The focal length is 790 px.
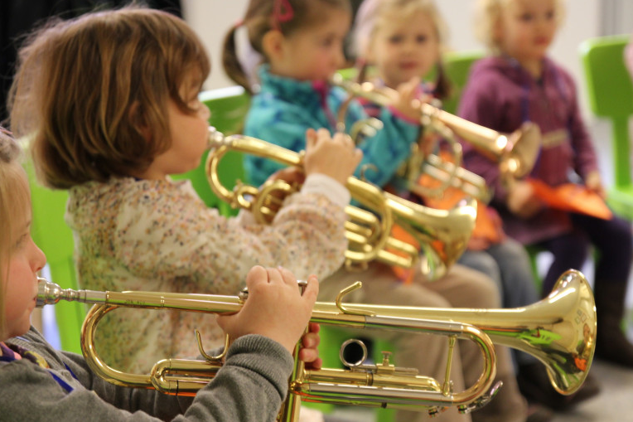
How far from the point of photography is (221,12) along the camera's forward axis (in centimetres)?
358

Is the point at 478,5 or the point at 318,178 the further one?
the point at 478,5

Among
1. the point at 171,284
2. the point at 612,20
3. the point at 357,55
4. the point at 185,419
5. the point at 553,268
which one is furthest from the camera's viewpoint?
the point at 612,20

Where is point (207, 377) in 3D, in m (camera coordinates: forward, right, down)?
(0.83, -0.11, 0.18)

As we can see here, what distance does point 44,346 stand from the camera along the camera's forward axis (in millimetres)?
813

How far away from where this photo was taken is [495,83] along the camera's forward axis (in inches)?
81.2

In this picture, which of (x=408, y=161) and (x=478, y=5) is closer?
(x=408, y=161)

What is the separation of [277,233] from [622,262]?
1.33 metres

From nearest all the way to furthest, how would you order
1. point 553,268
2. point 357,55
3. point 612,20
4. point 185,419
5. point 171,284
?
point 185,419
point 171,284
point 553,268
point 357,55
point 612,20

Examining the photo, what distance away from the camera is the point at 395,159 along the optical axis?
1.58m

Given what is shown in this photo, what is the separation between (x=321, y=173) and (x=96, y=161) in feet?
1.12

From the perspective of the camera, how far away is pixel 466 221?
1375 mm

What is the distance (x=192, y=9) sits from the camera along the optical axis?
3557mm

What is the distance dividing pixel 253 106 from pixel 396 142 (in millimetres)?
293

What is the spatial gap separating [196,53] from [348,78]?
99 cm

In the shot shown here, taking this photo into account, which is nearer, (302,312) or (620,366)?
(302,312)

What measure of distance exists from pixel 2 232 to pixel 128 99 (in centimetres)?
35

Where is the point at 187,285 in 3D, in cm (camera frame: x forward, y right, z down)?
(104, -17, 10)

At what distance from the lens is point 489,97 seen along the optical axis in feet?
6.71

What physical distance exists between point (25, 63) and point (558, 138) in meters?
1.46

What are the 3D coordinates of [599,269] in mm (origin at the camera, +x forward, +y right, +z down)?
(2117, 761, 156)

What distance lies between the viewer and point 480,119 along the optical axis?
2.04 metres

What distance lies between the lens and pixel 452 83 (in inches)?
88.3
